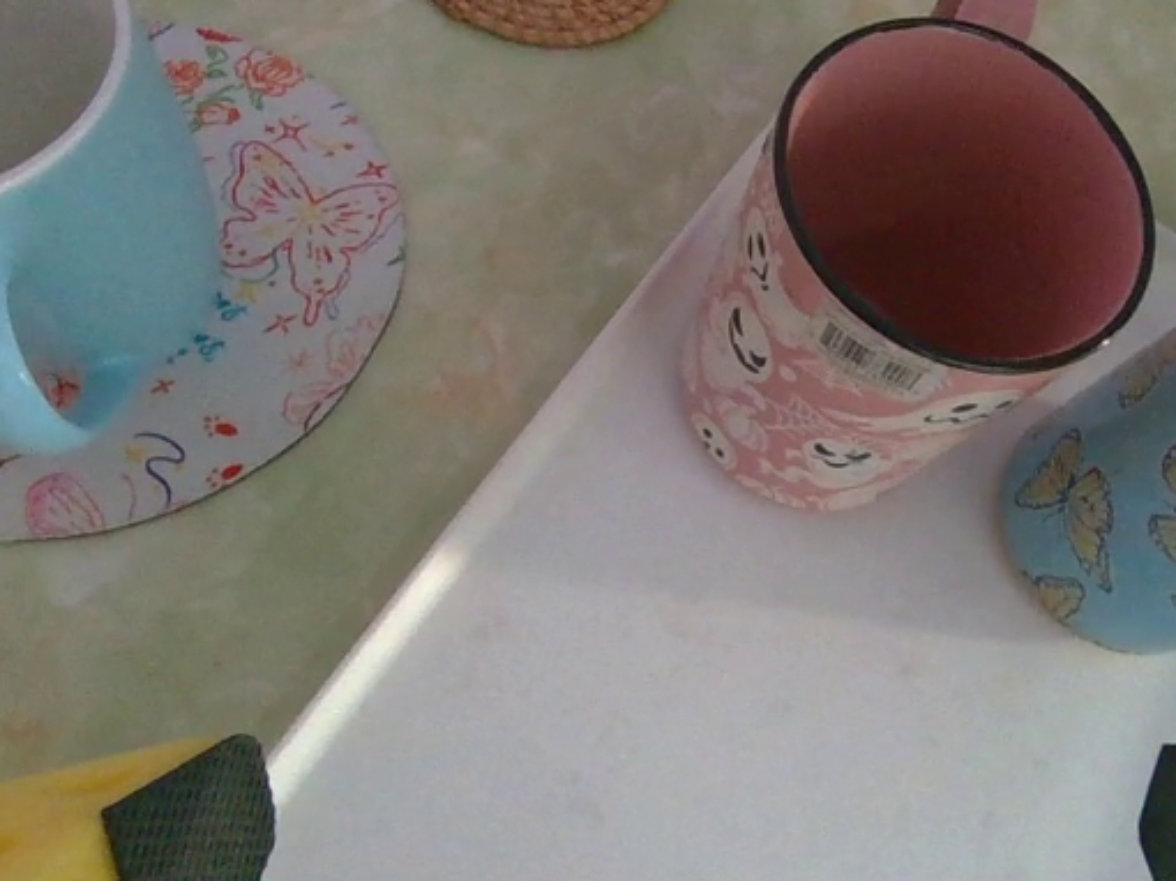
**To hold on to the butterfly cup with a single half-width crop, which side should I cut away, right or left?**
left

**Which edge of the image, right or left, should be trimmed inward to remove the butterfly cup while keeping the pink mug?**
right

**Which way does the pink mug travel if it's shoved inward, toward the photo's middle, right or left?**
left

